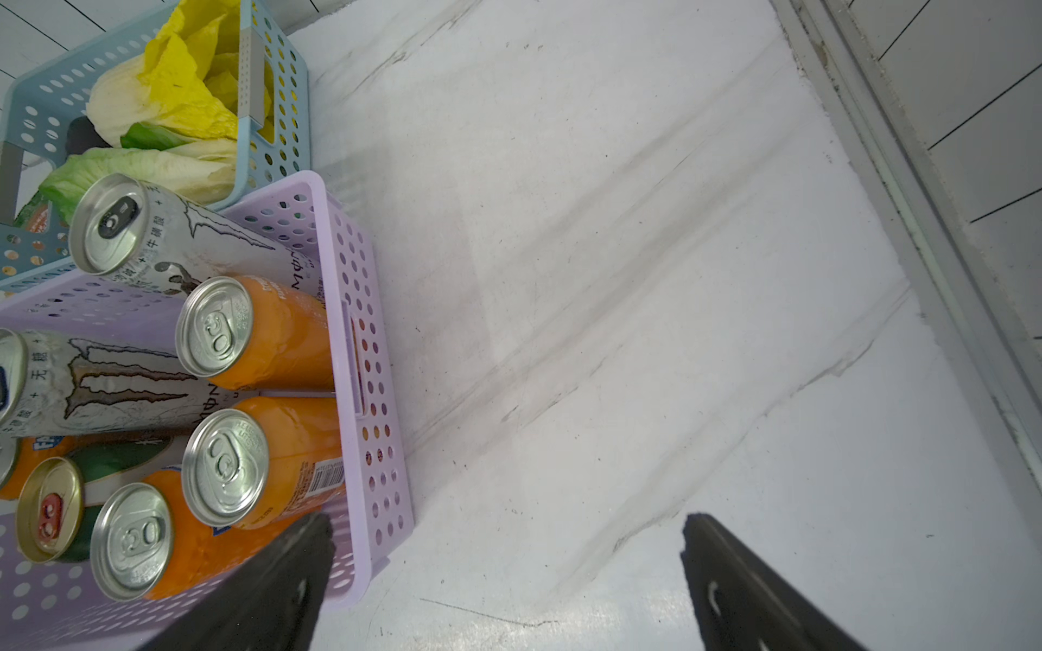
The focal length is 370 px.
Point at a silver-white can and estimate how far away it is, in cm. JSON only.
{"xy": [146, 238], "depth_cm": 19.1}
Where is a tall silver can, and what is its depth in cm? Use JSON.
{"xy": [77, 385], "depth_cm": 20.6}
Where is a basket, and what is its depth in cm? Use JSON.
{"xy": [291, 213], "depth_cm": 27.8}
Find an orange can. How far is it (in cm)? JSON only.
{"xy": [251, 326], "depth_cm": 19.9}
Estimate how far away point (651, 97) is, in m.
0.292
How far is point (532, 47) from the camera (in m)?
0.325
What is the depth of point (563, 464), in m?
0.259
